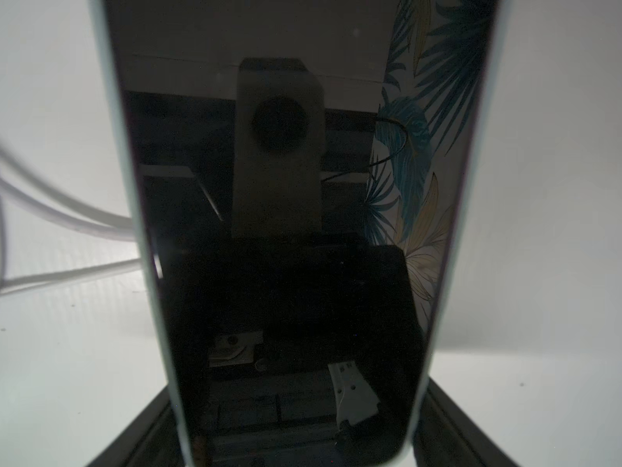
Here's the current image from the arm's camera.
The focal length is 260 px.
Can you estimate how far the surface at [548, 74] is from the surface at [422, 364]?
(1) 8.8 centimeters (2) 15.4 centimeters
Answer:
1
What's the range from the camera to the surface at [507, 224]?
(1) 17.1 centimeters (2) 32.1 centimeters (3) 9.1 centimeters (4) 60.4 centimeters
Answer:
3
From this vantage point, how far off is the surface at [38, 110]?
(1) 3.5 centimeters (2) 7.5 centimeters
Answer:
2
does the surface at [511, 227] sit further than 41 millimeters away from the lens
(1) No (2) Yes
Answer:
2
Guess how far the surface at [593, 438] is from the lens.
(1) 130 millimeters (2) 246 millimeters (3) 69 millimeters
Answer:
1
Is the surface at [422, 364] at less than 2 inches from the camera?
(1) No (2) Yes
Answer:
1
